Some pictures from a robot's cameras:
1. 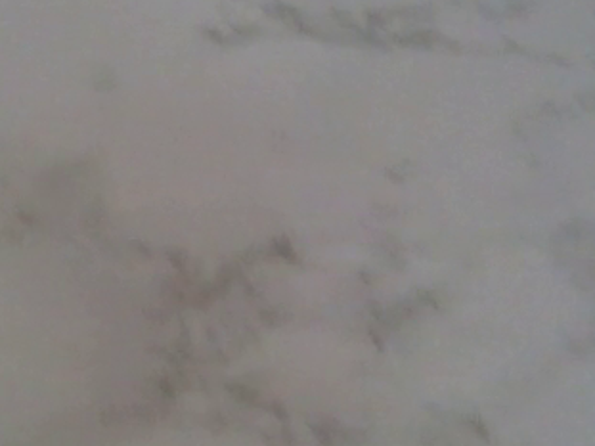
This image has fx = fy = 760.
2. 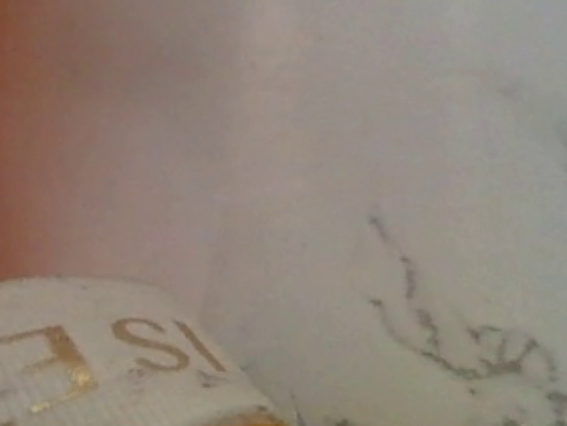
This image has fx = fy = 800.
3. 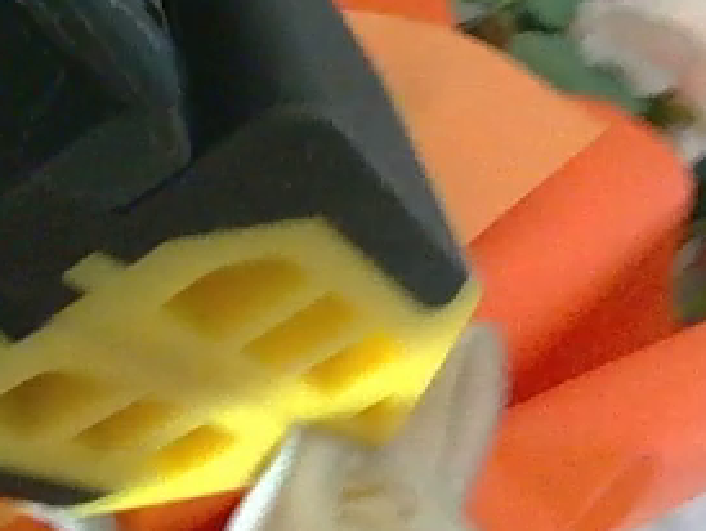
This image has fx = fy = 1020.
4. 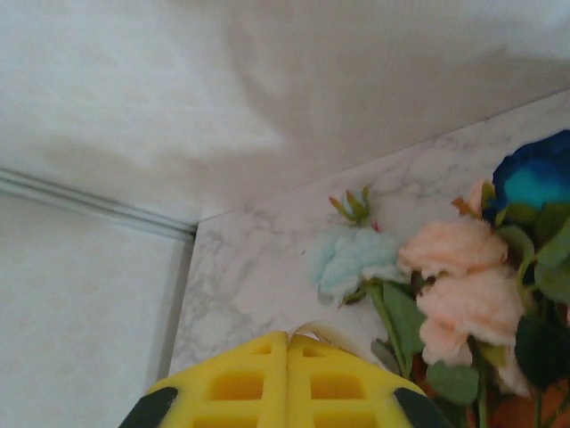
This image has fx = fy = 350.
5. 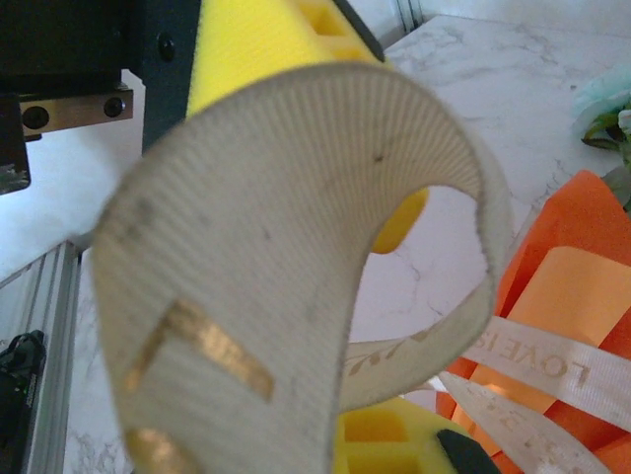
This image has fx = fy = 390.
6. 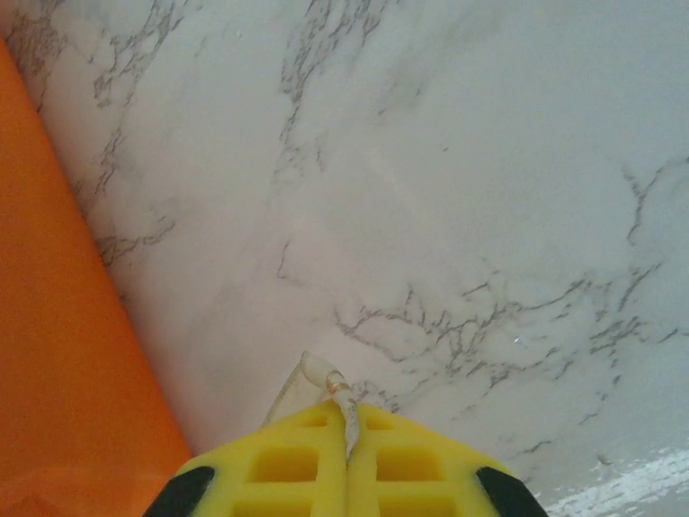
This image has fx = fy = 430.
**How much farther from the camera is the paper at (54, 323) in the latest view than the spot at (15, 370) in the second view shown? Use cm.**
7.0 cm

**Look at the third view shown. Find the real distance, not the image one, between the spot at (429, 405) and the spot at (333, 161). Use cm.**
5.7 cm

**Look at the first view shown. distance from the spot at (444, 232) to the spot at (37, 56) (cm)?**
11.0 cm

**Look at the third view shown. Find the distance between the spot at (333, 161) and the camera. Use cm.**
7.0 cm

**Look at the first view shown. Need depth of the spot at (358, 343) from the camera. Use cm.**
16.0 cm

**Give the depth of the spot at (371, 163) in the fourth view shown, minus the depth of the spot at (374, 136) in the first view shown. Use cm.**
17.8 cm

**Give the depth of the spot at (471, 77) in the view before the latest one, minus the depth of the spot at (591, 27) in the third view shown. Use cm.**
17.2 cm

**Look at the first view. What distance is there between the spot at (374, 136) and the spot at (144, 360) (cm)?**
8.3 cm

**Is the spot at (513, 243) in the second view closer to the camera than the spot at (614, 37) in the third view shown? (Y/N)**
Y

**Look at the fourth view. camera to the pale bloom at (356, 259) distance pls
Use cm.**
26.2 cm

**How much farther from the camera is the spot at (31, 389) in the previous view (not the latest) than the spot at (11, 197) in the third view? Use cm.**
36.5 cm

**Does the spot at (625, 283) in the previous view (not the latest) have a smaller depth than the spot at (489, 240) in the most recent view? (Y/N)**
N

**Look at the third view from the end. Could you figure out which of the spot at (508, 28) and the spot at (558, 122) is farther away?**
the spot at (558, 122)

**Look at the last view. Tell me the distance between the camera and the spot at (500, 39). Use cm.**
11.2 cm

